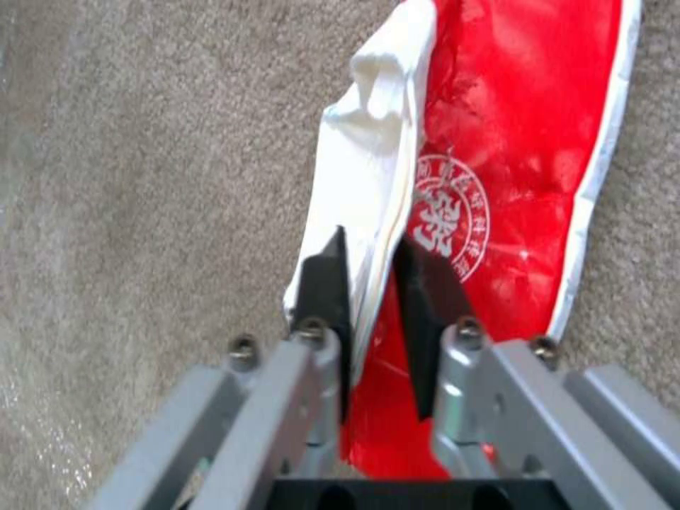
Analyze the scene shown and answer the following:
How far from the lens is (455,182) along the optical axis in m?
0.14

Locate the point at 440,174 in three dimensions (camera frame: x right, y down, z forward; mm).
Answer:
(39, -24, 136)

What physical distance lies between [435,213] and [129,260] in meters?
0.17

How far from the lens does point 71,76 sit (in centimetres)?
20.2

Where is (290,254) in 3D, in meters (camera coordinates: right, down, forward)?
(-0.024, -0.001, 0.166)

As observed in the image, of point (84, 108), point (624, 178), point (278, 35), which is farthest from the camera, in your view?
point (84, 108)

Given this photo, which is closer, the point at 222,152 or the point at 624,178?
the point at 624,178

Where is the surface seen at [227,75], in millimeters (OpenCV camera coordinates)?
(-58, -69, 174)

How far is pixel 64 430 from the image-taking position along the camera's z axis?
8.37 inches

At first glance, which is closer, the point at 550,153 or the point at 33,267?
the point at 550,153

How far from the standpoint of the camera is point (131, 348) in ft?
0.64

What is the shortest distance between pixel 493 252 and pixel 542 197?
1.02 inches

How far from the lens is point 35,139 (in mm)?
211

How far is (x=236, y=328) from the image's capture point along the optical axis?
0.18 metres

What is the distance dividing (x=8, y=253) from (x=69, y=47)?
107 millimetres

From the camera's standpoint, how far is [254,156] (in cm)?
17.1

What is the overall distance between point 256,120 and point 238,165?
0.02m

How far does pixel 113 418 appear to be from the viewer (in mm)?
202

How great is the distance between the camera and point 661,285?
0.12m

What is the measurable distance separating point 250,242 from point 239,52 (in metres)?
0.07

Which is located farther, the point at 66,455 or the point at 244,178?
the point at 66,455

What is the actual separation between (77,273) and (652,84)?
0.29m

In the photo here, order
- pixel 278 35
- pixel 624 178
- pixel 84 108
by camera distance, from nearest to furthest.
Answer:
1. pixel 624 178
2. pixel 278 35
3. pixel 84 108
